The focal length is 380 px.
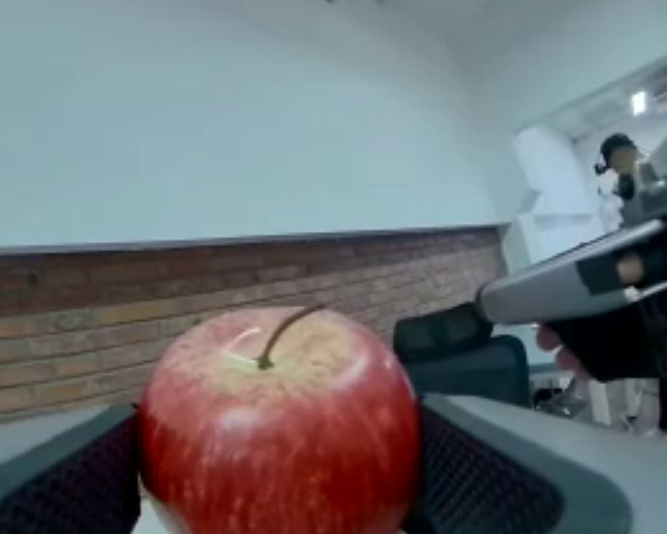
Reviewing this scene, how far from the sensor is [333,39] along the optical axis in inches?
67.87

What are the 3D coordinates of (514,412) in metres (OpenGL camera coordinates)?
(0.039, -0.031, -0.078)

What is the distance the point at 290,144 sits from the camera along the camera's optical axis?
132.2 centimetres

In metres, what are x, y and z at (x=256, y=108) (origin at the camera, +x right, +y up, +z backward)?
(-0.261, 0.553, -1.252)

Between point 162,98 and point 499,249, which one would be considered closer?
point 162,98

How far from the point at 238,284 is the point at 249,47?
89.6 centimetres

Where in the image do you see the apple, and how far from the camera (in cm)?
(279, 440), 7.1 cm

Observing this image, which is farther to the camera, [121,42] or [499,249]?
[499,249]

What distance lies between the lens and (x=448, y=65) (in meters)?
2.818

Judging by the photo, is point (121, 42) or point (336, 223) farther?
point (336, 223)

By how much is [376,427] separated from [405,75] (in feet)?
8.047

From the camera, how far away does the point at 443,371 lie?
127.5 cm

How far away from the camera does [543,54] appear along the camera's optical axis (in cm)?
252.2

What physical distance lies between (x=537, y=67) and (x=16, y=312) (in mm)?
3370

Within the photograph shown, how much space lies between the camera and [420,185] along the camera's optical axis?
1931 mm

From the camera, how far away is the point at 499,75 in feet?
9.028

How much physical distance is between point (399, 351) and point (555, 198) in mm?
2953

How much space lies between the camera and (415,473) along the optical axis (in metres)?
0.086
